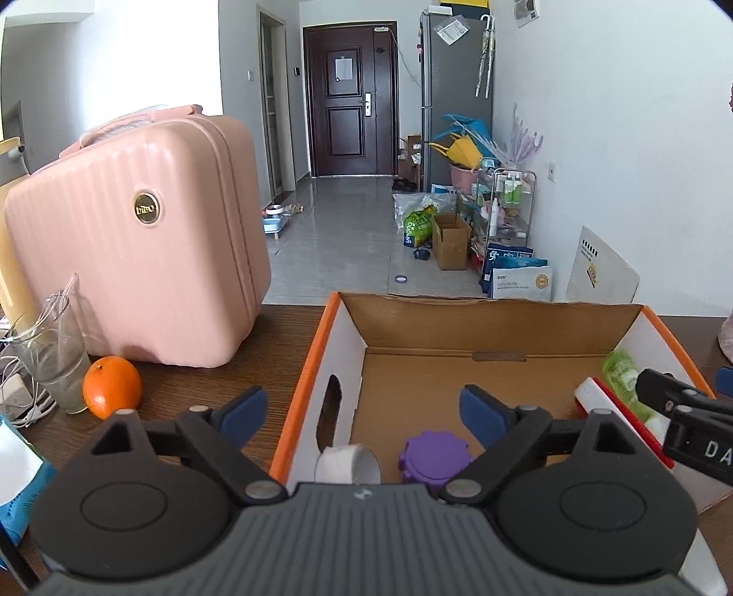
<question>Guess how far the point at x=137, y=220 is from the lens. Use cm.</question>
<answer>21.9 centimeters.</answer>
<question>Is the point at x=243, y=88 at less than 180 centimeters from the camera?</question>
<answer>Nope.</answer>
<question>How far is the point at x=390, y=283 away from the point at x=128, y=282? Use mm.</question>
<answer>1791 millimeters.</answer>
